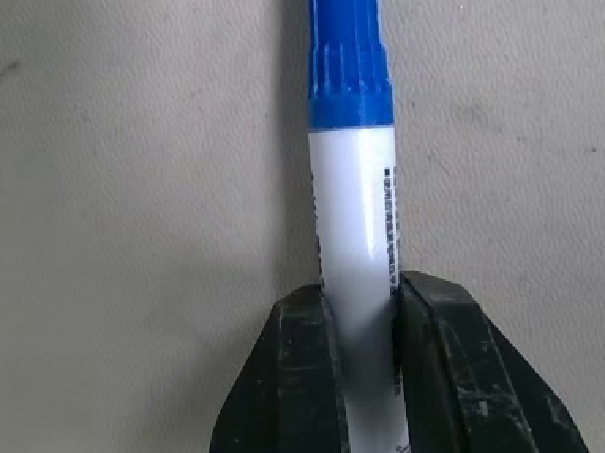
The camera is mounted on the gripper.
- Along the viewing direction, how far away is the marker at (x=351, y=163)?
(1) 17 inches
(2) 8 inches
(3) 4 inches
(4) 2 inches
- 3
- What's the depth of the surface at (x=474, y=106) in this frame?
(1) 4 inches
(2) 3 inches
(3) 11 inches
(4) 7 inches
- 1
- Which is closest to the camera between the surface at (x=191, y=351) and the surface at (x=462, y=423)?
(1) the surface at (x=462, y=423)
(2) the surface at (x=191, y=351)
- 1
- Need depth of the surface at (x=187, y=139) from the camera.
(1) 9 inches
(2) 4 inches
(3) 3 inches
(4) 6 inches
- 2
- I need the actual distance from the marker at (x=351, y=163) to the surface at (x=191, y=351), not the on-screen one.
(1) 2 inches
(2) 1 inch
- 1
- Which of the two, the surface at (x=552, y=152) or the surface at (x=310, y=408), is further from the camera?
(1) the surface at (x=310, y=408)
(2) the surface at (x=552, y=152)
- 2
